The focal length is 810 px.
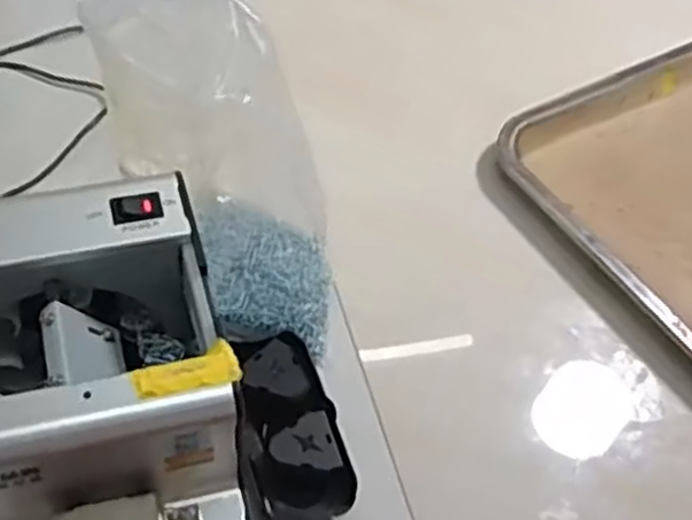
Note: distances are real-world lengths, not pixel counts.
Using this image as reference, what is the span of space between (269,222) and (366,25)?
24.3 centimetres

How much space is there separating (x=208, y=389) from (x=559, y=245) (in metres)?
0.317

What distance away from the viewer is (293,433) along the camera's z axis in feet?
1.353

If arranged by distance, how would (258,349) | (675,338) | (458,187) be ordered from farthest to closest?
(458,187), (675,338), (258,349)

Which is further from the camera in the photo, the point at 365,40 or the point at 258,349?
the point at 365,40

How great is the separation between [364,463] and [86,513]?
17.4cm

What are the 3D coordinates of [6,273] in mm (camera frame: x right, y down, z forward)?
(-138, 6, 319)

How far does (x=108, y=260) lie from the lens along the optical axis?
33.6 centimetres

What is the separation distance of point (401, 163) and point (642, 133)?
6.66 inches

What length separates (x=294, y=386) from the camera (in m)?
0.428

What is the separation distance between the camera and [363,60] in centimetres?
66.3

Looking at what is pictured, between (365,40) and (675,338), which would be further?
(365,40)

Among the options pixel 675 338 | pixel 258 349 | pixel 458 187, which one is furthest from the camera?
pixel 458 187

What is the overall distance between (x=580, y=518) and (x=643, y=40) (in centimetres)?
37.8

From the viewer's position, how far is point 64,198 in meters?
0.338

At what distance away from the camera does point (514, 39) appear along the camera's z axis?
68.0 centimetres

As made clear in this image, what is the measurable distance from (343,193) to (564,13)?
234 mm

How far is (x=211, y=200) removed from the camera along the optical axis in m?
0.510

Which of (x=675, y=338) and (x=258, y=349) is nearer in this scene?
(x=258, y=349)

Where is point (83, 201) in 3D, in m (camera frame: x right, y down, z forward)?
(-0.110, -0.023, 0.336)

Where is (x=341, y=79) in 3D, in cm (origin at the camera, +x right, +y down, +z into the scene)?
(-0.6, -13.4, 65.0)

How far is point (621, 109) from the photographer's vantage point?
622 mm

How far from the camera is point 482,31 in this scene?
686mm
